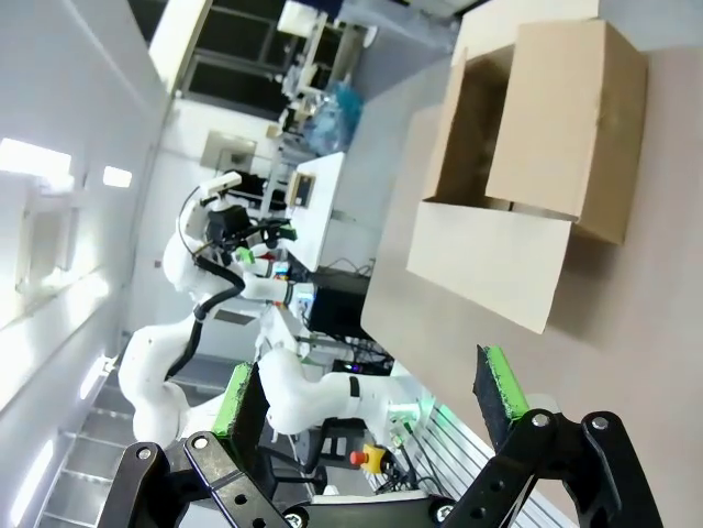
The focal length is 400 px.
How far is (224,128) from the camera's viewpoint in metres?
5.364

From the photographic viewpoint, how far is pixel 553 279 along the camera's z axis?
0.373 meters

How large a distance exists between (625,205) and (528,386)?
0.270 m

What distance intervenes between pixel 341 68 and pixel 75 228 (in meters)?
3.744

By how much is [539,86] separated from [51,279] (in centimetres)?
345.7

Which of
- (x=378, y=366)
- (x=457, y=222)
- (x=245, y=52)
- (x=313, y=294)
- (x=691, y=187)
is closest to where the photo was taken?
(x=691, y=187)

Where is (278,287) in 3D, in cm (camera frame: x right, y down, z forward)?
(-37.9, 7.8, 205.9)

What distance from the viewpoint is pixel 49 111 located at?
2039 mm

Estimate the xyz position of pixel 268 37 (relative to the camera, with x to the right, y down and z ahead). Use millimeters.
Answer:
(-1223, -3457, 5130)

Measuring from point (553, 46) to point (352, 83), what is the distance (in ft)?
16.331

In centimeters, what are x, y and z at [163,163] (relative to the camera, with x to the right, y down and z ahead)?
(-267.4, -154.9, 512.1)

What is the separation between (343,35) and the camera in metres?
4.628

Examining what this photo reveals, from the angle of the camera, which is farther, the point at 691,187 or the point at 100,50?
the point at 100,50

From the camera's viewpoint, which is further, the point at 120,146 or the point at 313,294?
the point at 120,146

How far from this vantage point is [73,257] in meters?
2.952

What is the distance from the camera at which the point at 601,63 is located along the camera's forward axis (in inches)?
12.78

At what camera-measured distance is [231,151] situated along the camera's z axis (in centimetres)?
543.1

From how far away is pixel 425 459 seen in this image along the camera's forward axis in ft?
2.877

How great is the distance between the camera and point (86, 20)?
2.080 m

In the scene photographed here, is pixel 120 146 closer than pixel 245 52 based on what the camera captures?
Yes

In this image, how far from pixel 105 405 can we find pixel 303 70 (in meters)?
4.682

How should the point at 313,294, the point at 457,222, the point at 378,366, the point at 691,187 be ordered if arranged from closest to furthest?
the point at 691,187 → the point at 457,222 → the point at 313,294 → the point at 378,366

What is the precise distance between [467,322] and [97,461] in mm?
3767
